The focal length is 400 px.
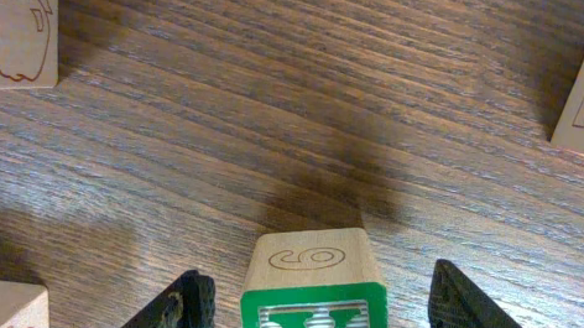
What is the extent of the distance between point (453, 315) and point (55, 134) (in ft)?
0.384

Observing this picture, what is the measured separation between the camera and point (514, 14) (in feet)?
0.355

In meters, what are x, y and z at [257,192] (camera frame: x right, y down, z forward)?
(-0.010, 0.008, 0.122)

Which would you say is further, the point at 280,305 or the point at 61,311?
the point at 61,311

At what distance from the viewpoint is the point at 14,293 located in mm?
123

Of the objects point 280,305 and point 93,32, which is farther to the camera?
point 93,32

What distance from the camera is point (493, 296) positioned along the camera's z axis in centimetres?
12.2

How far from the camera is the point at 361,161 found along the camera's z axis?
0.118 m

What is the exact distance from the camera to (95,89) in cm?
11.8

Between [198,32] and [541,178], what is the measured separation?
0.358 feet

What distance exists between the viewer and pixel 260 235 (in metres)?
0.123

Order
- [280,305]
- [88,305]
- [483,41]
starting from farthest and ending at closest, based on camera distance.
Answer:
1. [88,305]
2. [483,41]
3. [280,305]

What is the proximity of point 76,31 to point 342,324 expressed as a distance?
0.348 ft

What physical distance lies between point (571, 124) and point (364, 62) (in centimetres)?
5.8

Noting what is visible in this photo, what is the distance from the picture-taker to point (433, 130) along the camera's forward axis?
0.379ft

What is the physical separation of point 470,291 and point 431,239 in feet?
0.146

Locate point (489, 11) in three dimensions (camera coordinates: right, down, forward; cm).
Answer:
(5.5, -4.3, 10.8)

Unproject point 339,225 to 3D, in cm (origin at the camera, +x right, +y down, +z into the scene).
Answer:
(1.4, 1.8, 12.1)

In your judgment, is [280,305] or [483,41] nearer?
[280,305]

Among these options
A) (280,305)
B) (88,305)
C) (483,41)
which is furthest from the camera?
(88,305)

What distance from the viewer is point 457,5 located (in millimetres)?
109

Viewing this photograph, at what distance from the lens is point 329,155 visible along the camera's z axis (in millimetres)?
118

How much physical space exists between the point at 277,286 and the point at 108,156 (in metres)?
0.068
